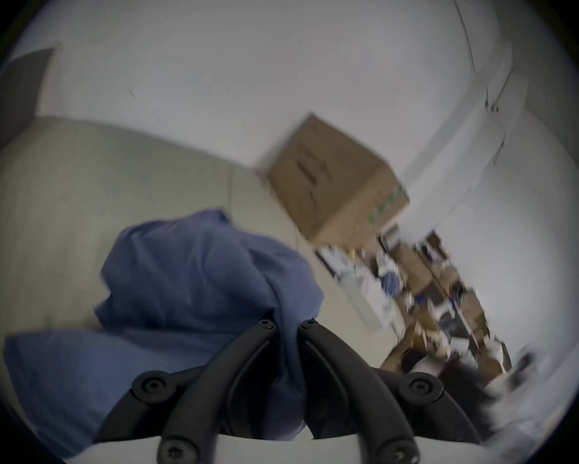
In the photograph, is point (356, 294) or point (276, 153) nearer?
point (356, 294)

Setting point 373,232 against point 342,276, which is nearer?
point 342,276

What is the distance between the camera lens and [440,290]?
1495mm

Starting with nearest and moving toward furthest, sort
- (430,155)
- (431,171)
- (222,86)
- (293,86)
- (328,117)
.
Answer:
(222,86)
(293,86)
(328,117)
(430,155)
(431,171)

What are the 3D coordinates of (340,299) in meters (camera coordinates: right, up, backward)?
(0.189, -0.250, -0.639)

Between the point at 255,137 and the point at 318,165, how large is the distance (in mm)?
411

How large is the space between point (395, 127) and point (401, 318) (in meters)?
1.503

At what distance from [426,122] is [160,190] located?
2256 mm

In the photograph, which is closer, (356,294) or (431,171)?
(356,294)

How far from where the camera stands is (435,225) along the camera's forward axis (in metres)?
2.139

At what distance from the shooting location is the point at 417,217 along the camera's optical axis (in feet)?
7.666

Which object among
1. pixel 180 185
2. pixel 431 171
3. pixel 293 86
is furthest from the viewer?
pixel 431 171

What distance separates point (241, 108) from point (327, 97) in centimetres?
52.1

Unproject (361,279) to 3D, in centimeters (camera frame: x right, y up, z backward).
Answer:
(28.8, -18.9, -69.0)

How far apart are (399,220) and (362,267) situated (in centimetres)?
206.6

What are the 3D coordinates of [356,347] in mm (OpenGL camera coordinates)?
(215, -368, -493)

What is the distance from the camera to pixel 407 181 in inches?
80.65

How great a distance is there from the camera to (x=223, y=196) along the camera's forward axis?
0.650m

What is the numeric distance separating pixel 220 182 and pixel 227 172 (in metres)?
0.146

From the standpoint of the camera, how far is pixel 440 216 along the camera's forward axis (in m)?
2.102

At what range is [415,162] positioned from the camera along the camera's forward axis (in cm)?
184.0

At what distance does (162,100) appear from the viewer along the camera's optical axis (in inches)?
22.06

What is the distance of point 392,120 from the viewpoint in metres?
1.210
